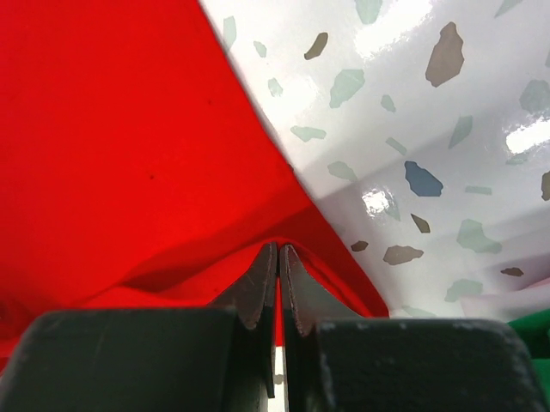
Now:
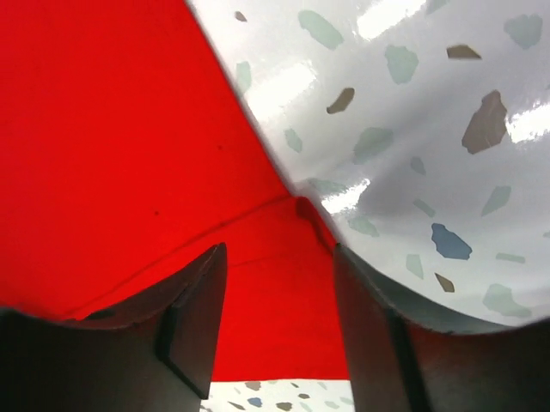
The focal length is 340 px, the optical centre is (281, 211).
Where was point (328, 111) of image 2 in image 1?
[305, 57]
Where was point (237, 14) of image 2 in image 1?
out of view
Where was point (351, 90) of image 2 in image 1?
[325, 34]
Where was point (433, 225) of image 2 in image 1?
[406, 163]
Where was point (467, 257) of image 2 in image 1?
[439, 194]
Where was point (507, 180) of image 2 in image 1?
[469, 110]
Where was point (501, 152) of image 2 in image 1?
[461, 82]
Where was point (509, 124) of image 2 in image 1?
[465, 53]
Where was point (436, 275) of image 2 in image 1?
[412, 215]
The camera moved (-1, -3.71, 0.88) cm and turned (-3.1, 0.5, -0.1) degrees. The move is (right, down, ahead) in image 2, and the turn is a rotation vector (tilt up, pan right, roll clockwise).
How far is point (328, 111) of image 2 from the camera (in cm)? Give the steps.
In image 1: (305, 57)
Lens distortion: small
Without the rotation = (305, 57) rotated by (3.1, -0.5, 0.1) degrees = (303, 34)
Disparity in y = 34 - 111 = -77 px
Pixels from centre = 34 - 211 = -177 px
Depth = (focal length · move down - pixels from centre · move ahead) / disparity = (340 · (-3.71) - (-177) · 0.88) / (-77) = (-1261.4 - (-155.76)) / (-77) = -1105.64 / (-77) = 14.4 cm
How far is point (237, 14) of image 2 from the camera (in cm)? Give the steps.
In image 1: out of view, so can't triangulate
Estimated depth ≈ 13.7 cm
